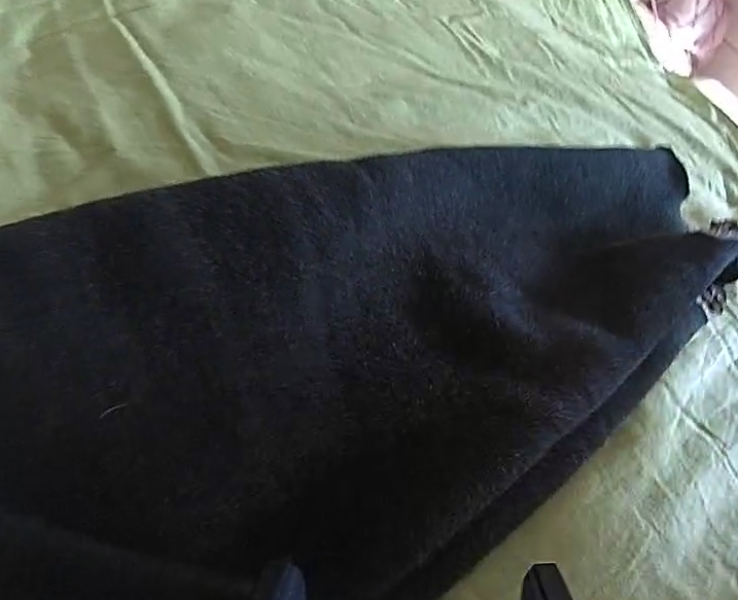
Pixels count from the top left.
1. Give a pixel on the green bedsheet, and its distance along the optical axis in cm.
column 13, row 33, 26.0 centimetres
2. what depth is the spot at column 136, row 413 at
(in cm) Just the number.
14.0
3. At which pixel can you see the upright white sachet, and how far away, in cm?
Not in this picture
